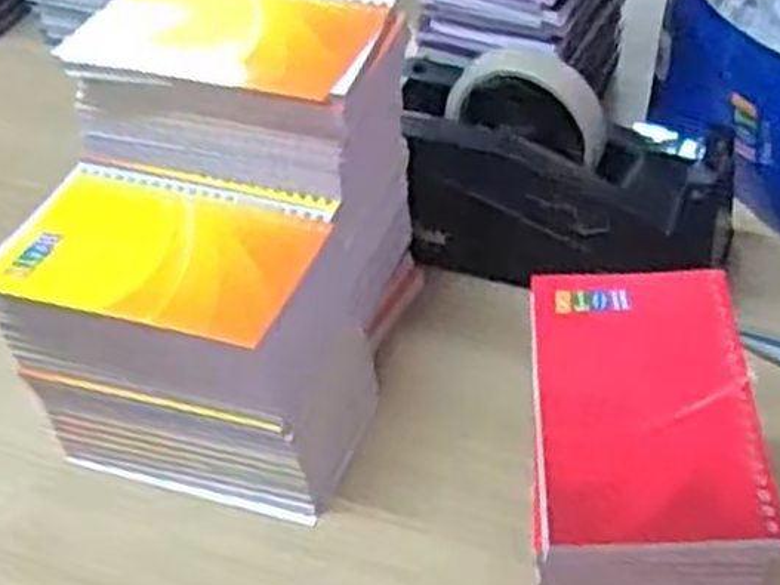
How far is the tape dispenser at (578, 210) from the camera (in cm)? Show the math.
Edges: (406, 166), (732, 202)
Actual size ~ 17.6 cm
Size in the image = sqrt((732 - 406)**2 + (202 - 166)**2) = 328 px
Focal length ~ 1120 px
Depth = focal length * actual size / size in the image = 1120 * 17.6 / 328 = 60.1 cm
